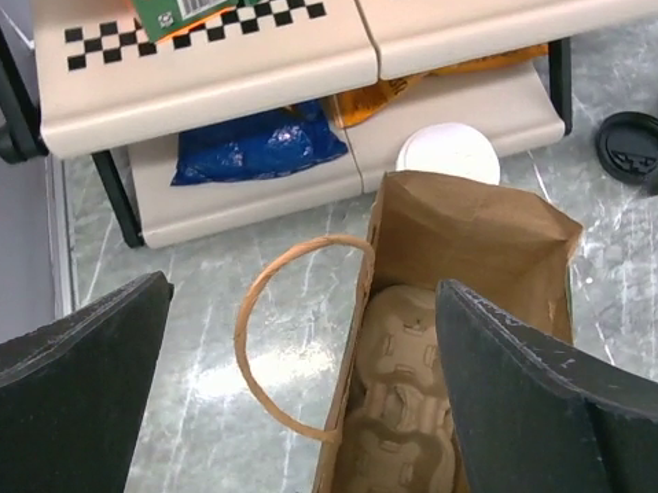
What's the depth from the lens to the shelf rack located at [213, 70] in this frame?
0.364 meters
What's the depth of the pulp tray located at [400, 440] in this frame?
0.473 meters
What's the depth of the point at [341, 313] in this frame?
0.543 meters
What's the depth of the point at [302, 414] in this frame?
0.513 meters
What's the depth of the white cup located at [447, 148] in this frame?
0.465 meters
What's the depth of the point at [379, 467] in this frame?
0.465 meters
